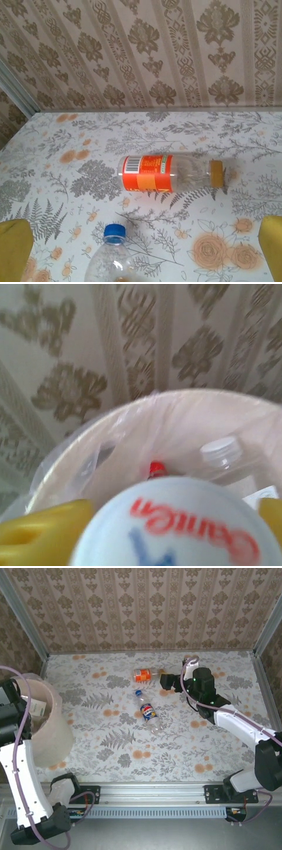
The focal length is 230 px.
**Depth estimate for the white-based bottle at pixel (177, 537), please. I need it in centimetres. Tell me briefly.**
Depth: 5.6 cm.

